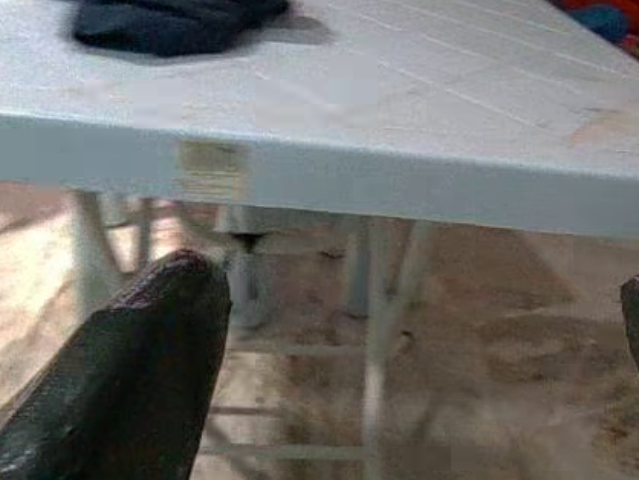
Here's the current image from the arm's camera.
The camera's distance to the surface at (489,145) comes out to 333 mm.
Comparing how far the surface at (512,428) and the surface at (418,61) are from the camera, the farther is the surface at (512,428).
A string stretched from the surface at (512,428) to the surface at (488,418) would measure 46 mm.
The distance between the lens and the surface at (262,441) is 1029 mm.
